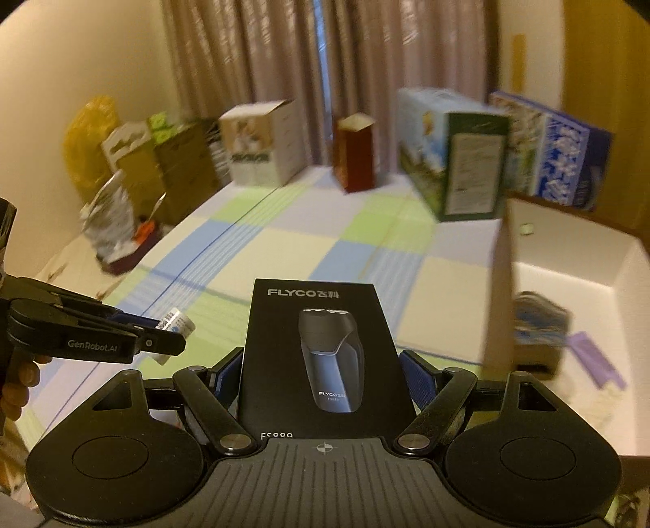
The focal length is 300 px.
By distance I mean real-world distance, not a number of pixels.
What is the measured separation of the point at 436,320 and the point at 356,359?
0.261 m

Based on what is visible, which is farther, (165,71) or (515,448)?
(165,71)

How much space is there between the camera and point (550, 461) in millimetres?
41

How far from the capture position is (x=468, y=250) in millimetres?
444

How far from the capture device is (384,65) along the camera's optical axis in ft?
3.671

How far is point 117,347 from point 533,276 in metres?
0.500

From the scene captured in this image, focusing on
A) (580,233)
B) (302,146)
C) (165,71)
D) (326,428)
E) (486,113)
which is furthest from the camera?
(165,71)

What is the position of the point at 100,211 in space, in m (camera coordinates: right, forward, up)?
(-0.890, 0.951, 0.280)

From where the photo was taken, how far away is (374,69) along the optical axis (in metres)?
1.141

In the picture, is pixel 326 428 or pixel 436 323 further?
pixel 436 323

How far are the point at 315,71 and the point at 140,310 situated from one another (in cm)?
133.6

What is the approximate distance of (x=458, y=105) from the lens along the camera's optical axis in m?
0.402

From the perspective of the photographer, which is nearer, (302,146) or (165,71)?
(302,146)

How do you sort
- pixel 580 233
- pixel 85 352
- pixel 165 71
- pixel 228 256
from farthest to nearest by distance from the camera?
pixel 165 71, pixel 228 256, pixel 580 233, pixel 85 352

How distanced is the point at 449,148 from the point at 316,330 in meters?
0.407

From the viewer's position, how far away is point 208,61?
4.450 feet

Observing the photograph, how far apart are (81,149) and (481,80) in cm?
191.6

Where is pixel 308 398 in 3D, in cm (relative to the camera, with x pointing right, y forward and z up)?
(-0.6, 11.1, -4.5)

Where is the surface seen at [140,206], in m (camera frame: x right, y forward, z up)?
(-0.804, 1.135, 0.328)

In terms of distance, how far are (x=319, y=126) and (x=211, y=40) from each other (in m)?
0.873

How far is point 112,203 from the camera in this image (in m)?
0.982

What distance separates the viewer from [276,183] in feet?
2.159

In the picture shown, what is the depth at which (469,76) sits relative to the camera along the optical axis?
1.014 meters
